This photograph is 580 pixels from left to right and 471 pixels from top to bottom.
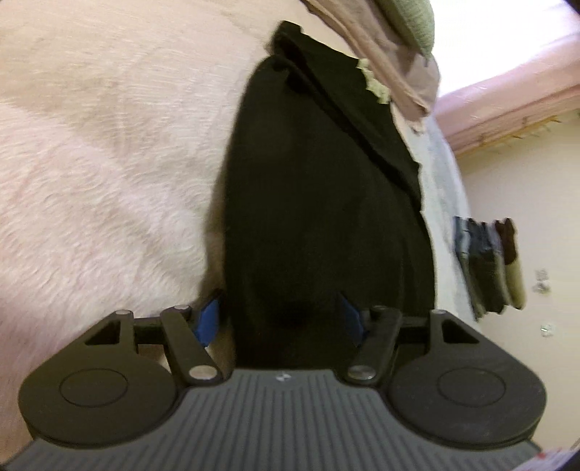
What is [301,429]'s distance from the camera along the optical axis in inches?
1.78

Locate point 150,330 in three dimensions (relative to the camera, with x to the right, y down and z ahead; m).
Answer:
(-0.051, 0.035, 0.087)

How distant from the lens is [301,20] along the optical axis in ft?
1.34

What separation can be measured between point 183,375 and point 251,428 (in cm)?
2.6

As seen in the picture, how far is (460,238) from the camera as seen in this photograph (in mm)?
801

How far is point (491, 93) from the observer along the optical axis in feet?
4.55

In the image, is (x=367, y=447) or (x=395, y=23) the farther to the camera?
(x=395, y=23)

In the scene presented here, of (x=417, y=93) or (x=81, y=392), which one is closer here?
(x=81, y=392)

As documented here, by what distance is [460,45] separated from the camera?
1147 millimetres

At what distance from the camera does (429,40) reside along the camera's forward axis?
1.678 feet

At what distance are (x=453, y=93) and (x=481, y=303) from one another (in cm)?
156.7

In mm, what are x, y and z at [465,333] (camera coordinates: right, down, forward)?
(62, 33, 75)

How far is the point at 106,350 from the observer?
0.206 ft

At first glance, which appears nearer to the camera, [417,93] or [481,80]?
[417,93]

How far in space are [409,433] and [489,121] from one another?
8.061ft

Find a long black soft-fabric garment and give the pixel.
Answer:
(319, 203)

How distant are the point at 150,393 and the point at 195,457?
22 millimetres

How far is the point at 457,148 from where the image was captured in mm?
1904

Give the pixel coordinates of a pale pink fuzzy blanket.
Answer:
[94, 174]
